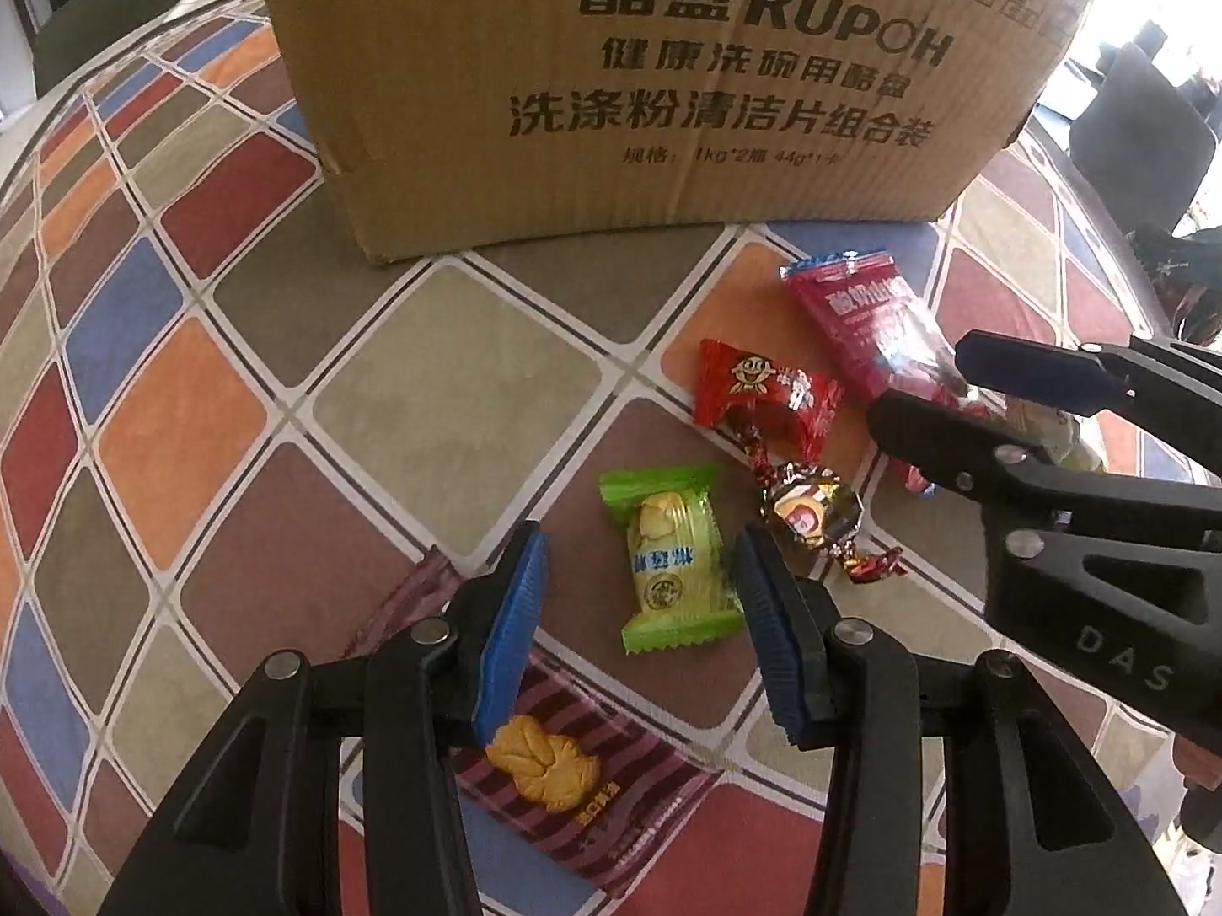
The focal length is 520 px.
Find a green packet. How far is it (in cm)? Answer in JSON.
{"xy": [674, 559], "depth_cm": 11.5}
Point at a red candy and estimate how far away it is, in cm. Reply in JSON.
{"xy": [767, 395], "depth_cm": 13.2}
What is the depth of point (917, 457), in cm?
11.5
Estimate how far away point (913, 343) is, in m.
0.15
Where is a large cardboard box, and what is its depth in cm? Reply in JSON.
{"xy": [649, 50], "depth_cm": 9.9}
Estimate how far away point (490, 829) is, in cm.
9.3
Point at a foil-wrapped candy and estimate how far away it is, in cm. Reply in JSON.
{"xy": [813, 513], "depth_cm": 12.0}
